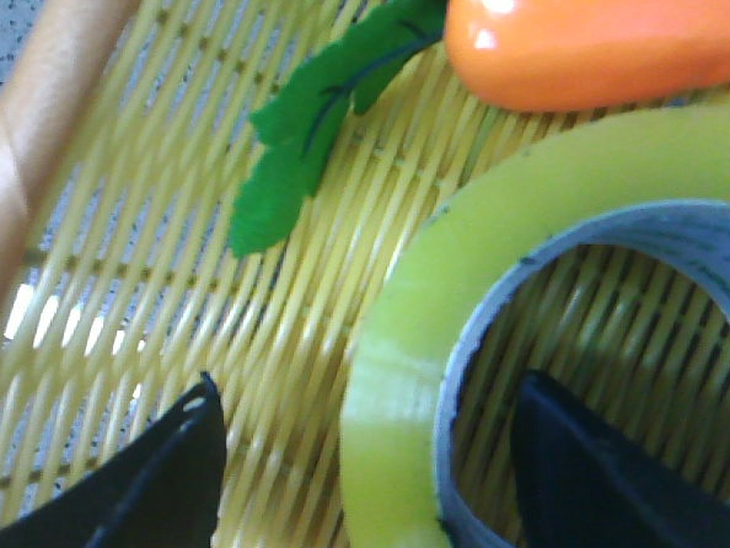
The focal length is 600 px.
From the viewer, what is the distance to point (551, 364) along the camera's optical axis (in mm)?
146

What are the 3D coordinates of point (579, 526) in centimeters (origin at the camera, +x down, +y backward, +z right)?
(3.6, -8.6, 3.0)

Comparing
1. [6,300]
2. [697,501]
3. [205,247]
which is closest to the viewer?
[697,501]

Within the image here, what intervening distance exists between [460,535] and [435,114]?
97mm

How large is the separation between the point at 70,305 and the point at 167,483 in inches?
1.64

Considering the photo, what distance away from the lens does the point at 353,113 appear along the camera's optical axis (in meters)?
0.146

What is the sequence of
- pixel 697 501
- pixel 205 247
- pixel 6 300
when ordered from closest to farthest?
pixel 697 501 < pixel 6 300 < pixel 205 247

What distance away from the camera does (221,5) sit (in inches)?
4.50

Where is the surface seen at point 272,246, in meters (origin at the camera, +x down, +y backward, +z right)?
(-0.006, -0.135, -0.021)

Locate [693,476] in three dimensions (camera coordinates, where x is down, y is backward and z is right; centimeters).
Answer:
(4.8, -14.4, 7.7)

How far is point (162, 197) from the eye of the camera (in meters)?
0.118

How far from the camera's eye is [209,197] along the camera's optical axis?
0.126 m

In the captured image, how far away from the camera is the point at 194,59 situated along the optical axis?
0.373 feet

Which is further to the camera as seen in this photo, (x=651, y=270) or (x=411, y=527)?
(x=651, y=270)

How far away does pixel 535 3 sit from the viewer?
0.113 meters

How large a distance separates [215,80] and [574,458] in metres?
0.094

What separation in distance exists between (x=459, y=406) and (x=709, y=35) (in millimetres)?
95

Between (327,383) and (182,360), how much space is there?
34 millimetres

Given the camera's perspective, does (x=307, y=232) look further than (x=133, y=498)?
Yes

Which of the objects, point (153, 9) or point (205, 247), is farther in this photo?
point (205, 247)

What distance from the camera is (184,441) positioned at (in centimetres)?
9.2

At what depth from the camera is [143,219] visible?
4.58 inches

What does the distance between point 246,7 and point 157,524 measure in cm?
9.4
